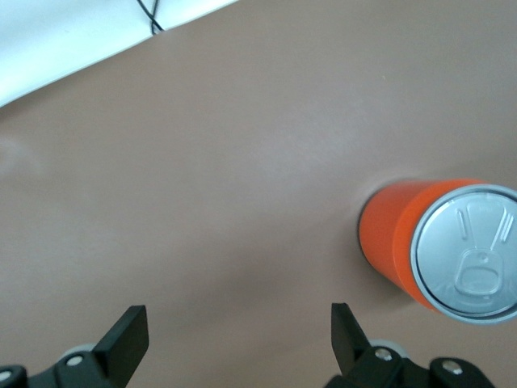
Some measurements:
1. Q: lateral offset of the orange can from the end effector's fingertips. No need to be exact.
right 9in
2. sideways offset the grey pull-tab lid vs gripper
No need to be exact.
right 10in
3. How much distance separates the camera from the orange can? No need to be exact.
15in
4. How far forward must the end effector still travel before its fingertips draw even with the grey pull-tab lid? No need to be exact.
8in
